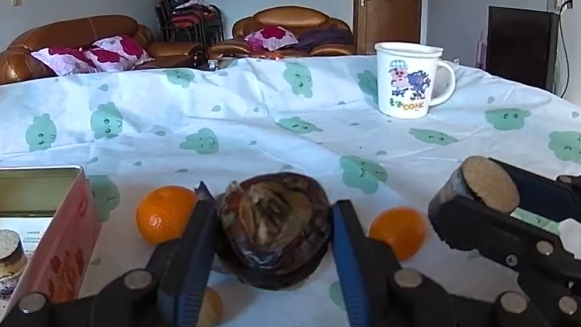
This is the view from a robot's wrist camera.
If pixels are streamed from the bottom row upward, does the dark wrinkled brown fruit at pixel (275, 239) arrive after the white cartoon mug?
no

Plotting raw top-origin pixel (x, y) centers on a standard y-up chart, which point sits nearer the chart's top, the dark wrinkled brown fruit at pixel (275, 239) or the white cartoon mug?
the dark wrinkled brown fruit

Would the lens need a longer focus distance for the white cartoon mug than for the dark wrinkled brown fruit at pixel (275, 239)?
yes

For a time-of-flight sensor at the lens, would the dark wrinkled brown fruit at pixel (275, 239) or the white cartoon mug return its echo earlier? Answer the dark wrinkled brown fruit at pixel (275, 239) or the white cartoon mug.
the dark wrinkled brown fruit

To have a horizontal scan of the image reach the dark wrinkled brown fruit at pixel (275, 239) only after the white cartoon mug, should it begin at the left or right edge?
right

If the robot pushed the dark wrinkled brown fruit at pixel (275, 239) sideways toward the white cartoon mug, would it push to the right or left, as seen by the camera?
right

